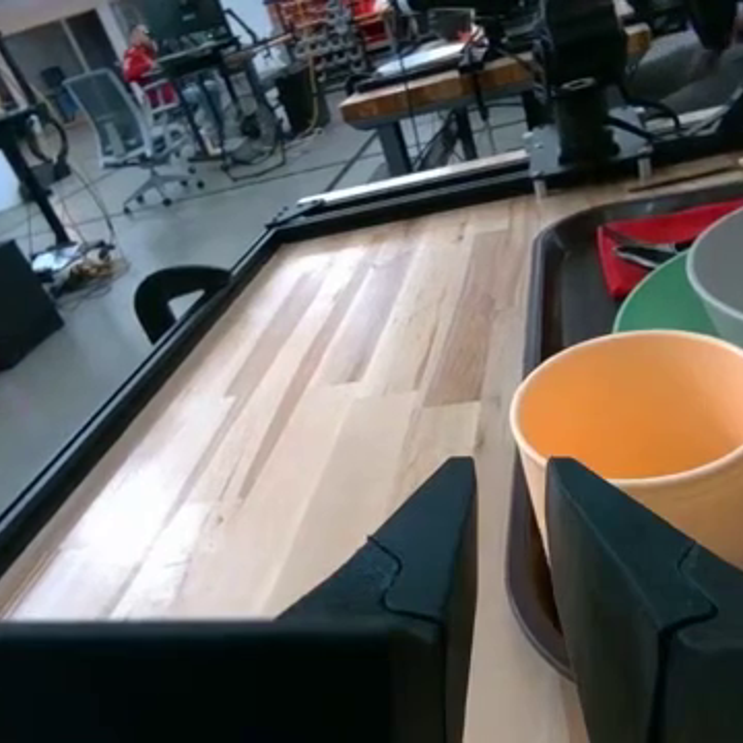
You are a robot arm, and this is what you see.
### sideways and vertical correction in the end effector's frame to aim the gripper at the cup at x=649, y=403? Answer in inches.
Right: 2.4 inches and down: 1.6 inches

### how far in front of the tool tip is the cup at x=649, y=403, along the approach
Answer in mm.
139 millimeters

